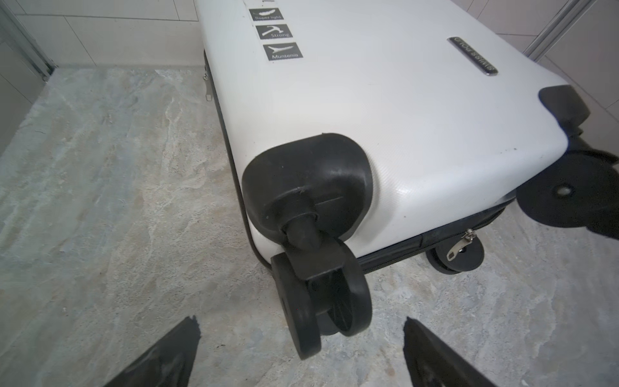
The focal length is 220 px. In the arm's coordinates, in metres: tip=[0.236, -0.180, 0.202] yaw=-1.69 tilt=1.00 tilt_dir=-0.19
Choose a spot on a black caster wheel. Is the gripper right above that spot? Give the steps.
Black caster wheel: pixel (467, 260)
Going straight down, the gripper lands at: (295, 331)
Error right in the image ≈ 0.263 m
Error up in the image ≈ 0.086 m
Image right, in the arm's axes = (cos(yaw), sin(yaw)) = (cos(-1.69), sin(-1.69)) = (-0.119, -0.993)
Image up, in the arm's axes = (-sin(yaw), cos(yaw)) = (0.993, -0.119)
Move = error right · image right + error up · image up = 0.263 · (-0.119, -0.993) + 0.086 · (0.993, -0.119) = (0.054, -0.271) m
Goal = tip + move = (0.236, -0.180) + (0.054, -0.271) = (0.290, -0.451) m
Distance to move = √(0.054² + (-0.271)²) = 0.276 m
Lined up (within 0.02 m)? 0.276 ≥ 0.02, so no
